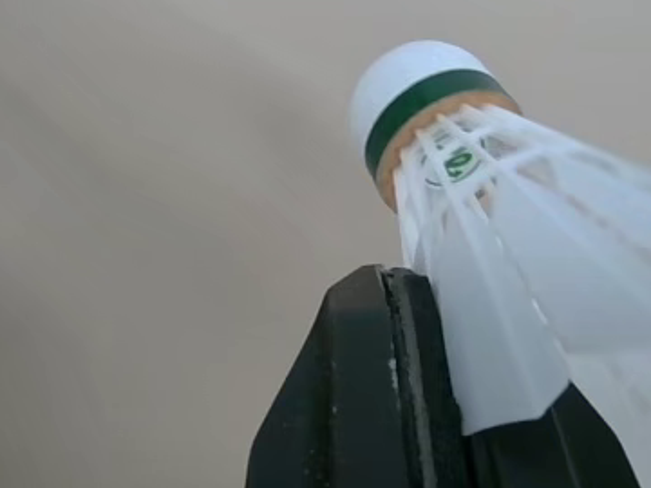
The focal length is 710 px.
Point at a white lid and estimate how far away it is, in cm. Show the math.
Location: (413, 60)
Endpoints: (349, 118), (459, 49)
Span in pixels = sqrt((459 - 349)^2 + (118 - 49)^2) = 130 px
Physical span ≈ 2.1 cm
Depth = focal length * physical span / span in pixels = 710 * 2.1 / 130 = 11.5 cm
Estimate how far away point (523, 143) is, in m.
0.100
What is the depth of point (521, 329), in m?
0.067
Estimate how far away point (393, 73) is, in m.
0.111
